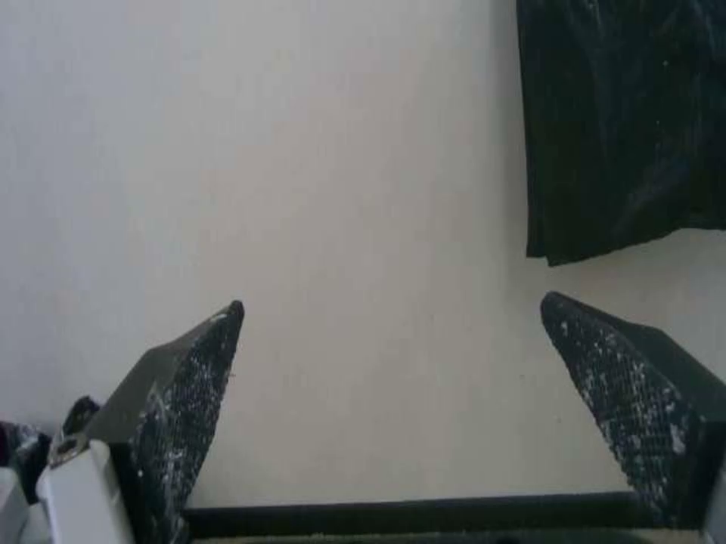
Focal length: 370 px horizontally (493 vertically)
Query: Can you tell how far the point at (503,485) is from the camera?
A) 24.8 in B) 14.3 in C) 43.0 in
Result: A) 24.8 in
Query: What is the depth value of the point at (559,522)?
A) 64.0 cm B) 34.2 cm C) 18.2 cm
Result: A) 64.0 cm
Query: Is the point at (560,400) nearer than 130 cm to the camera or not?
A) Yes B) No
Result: A) Yes
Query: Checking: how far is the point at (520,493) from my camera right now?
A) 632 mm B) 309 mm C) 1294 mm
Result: A) 632 mm
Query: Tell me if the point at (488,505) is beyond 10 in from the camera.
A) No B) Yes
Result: B) Yes
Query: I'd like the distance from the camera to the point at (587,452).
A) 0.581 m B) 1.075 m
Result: A) 0.581 m
